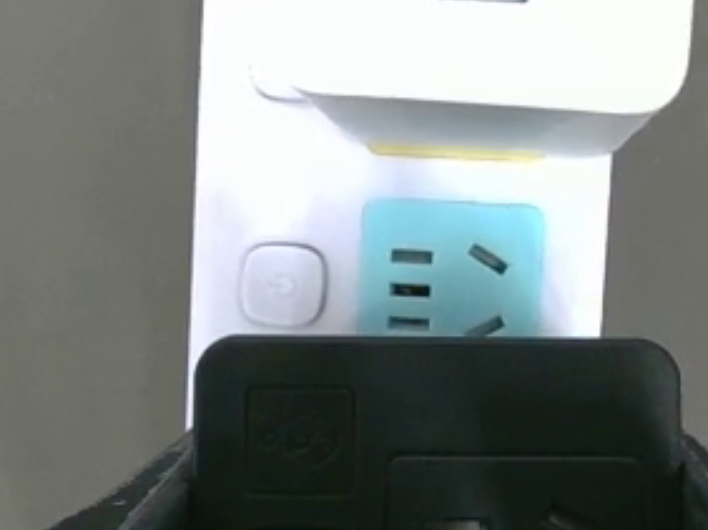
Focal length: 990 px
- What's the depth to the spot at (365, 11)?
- The depth is 0.116 m.
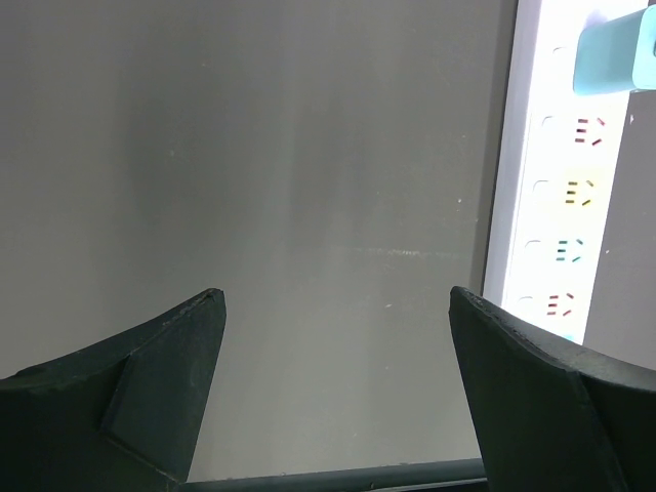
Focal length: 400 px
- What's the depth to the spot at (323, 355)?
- The depth is 0.294 m.
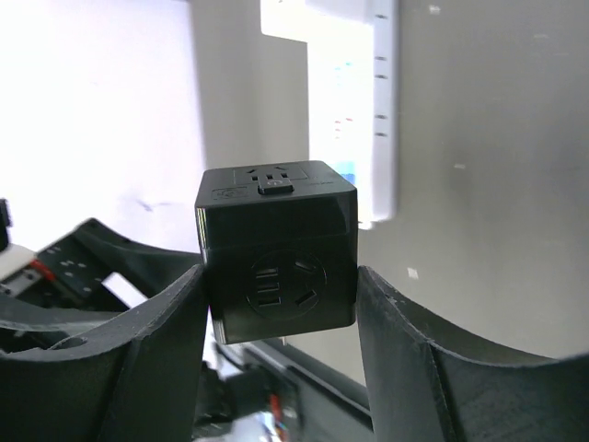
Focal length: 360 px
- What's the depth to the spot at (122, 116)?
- The depth is 0.746 m.
